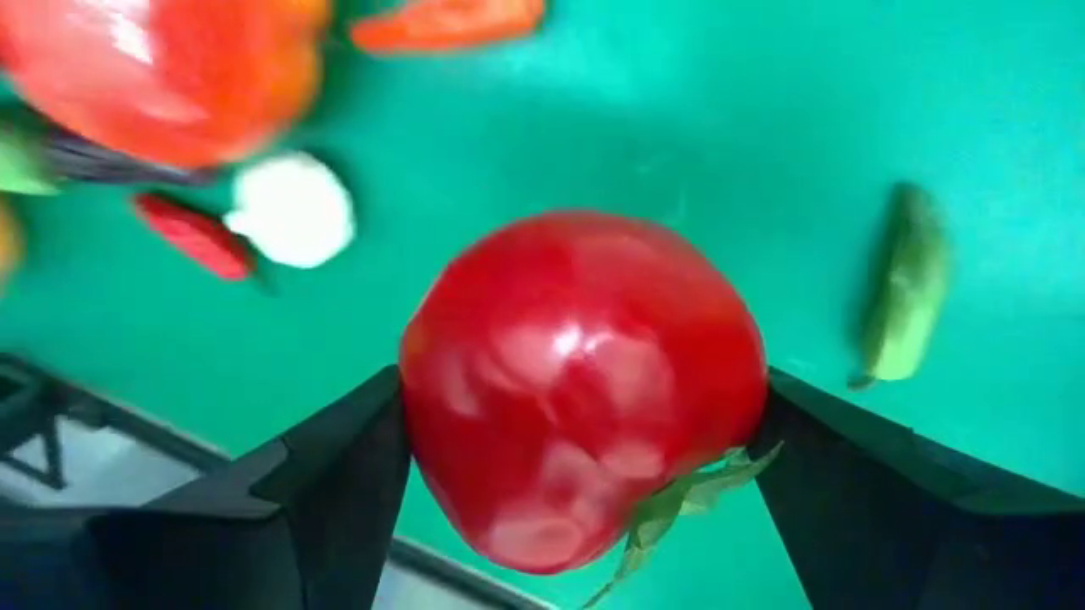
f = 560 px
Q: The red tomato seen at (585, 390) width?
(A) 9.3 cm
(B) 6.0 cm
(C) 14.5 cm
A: B
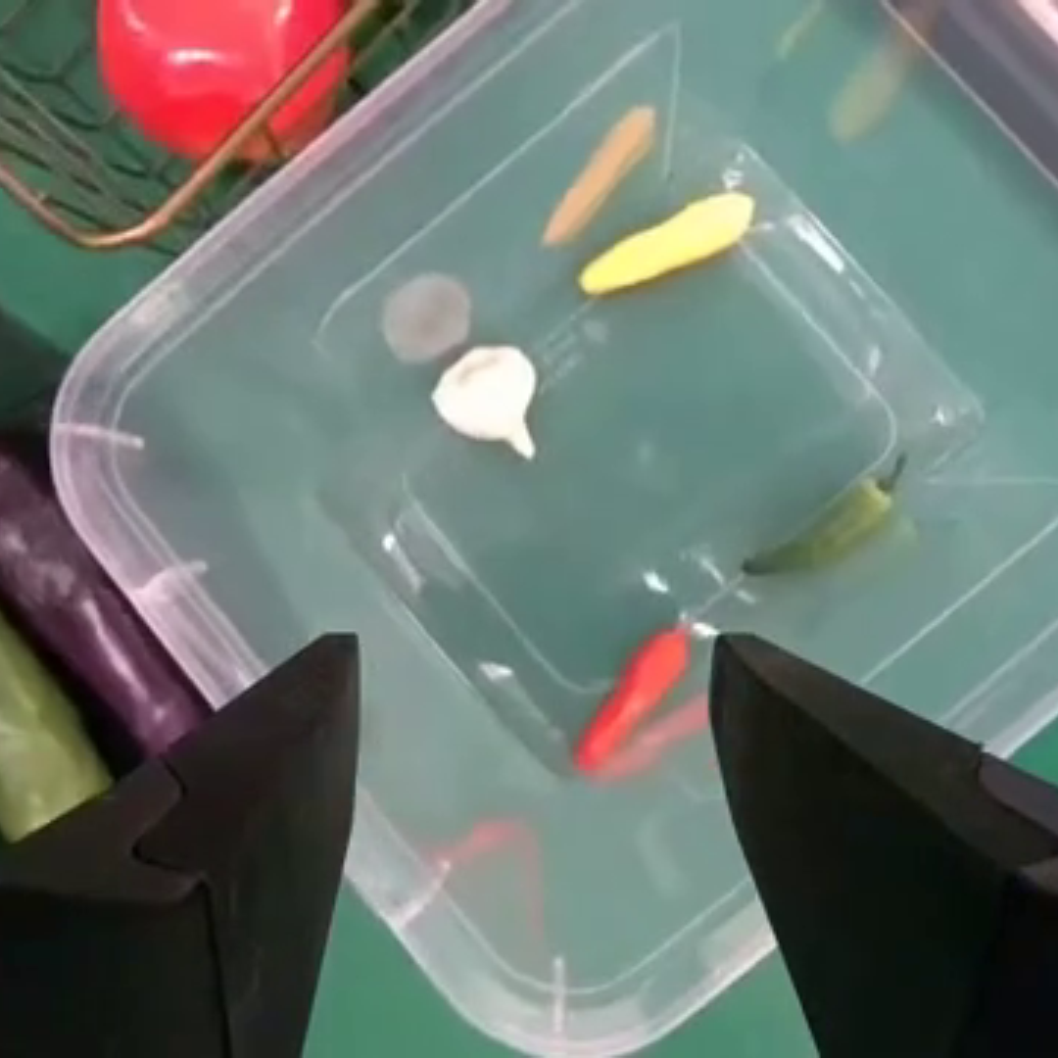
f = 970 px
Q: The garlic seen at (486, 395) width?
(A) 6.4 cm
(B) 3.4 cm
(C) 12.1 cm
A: B
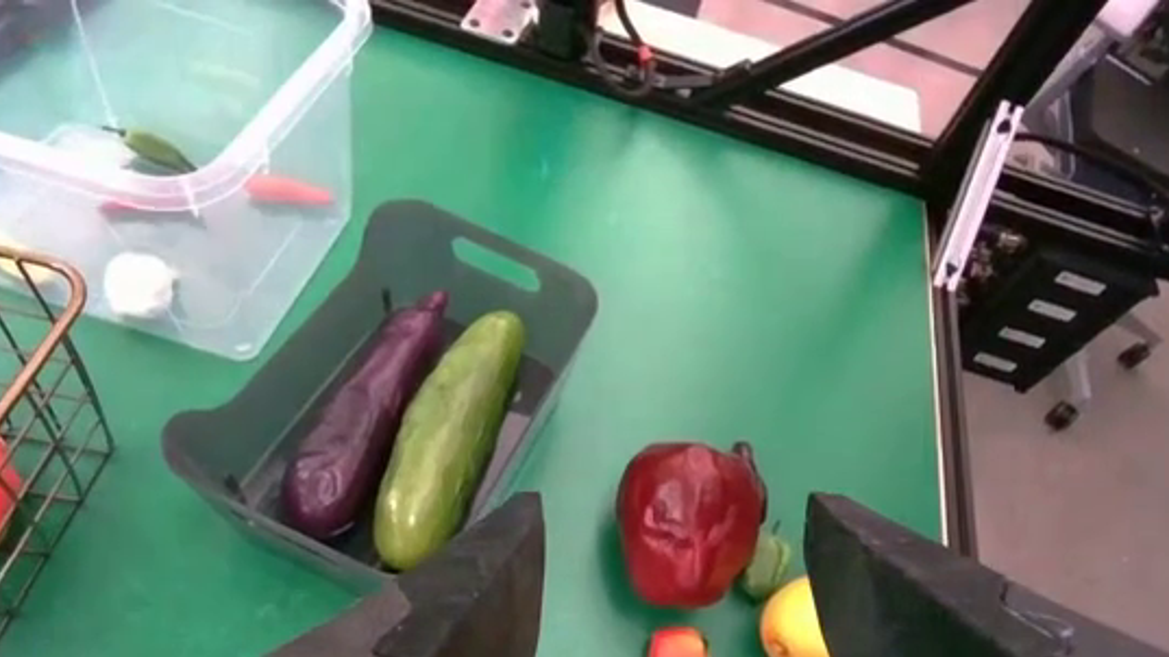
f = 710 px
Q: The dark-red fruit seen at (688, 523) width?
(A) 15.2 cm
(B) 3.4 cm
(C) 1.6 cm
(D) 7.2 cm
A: D
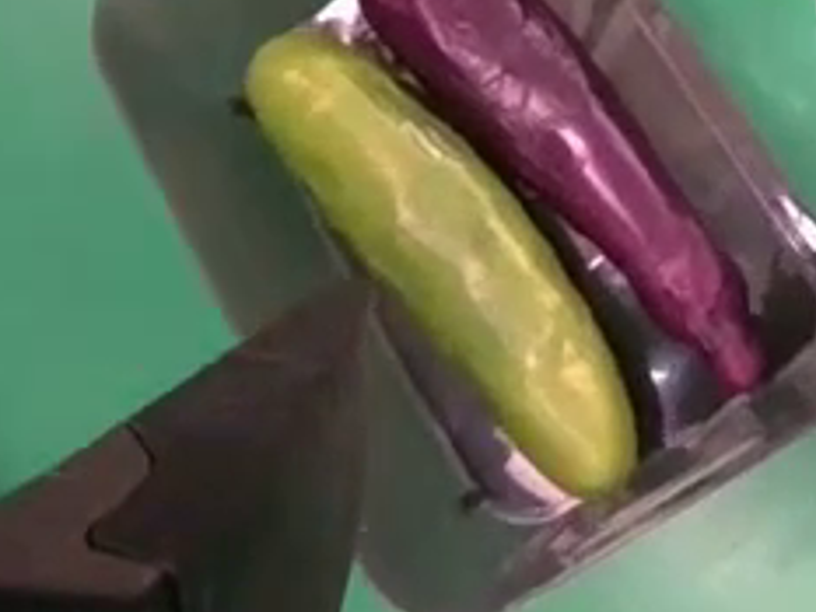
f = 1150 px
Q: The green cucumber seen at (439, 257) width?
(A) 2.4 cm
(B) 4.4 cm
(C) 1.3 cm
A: B
